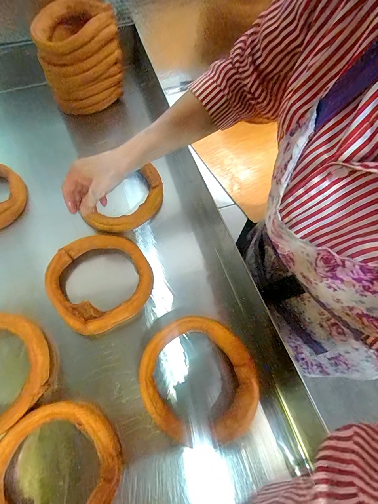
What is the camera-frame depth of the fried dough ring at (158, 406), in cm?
38.8
